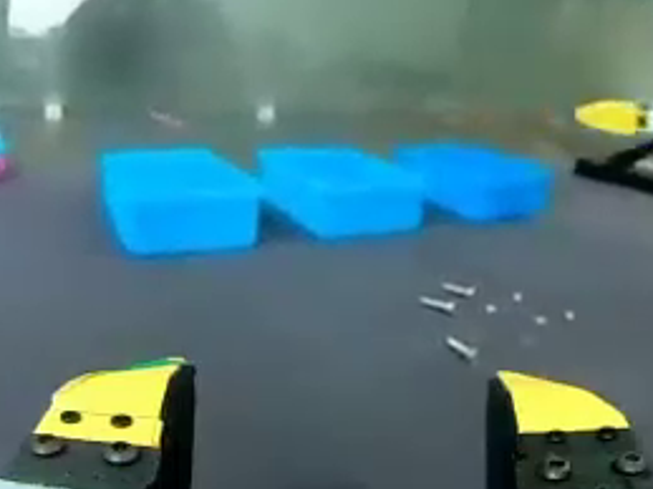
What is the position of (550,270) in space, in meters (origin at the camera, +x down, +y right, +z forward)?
(0.028, 0.199, 0.449)

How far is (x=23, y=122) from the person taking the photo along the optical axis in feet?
1.890

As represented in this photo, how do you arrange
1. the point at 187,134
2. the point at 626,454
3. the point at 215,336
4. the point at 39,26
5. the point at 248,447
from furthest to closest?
1. the point at 187,134
2. the point at 39,26
3. the point at 215,336
4. the point at 248,447
5. the point at 626,454

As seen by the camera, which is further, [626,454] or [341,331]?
[341,331]

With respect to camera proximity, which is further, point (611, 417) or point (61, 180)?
point (61, 180)

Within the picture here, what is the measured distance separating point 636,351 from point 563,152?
0.808 meters

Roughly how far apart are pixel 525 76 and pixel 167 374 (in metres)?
0.959

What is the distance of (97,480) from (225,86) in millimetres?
663

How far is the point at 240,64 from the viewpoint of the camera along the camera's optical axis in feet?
2.226

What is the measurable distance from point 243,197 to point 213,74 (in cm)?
31.2

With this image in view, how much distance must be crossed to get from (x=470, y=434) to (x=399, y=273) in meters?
0.214

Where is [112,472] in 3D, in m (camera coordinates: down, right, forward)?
(0.037, -0.033, 0.074)

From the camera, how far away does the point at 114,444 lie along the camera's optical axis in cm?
8.1

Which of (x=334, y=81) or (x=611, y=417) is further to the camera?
(x=334, y=81)

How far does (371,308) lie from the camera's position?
378 millimetres

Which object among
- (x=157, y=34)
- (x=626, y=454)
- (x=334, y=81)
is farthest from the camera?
(x=334, y=81)

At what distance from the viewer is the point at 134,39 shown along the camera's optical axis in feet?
1.988

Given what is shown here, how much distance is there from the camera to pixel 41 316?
0.324 meters

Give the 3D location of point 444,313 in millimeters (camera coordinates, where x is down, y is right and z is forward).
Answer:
(50, 82, 368)

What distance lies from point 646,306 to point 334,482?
29.6cm

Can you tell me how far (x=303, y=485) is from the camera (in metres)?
0.207

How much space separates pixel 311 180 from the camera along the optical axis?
0.504 meters

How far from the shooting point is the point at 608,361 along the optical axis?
295mm
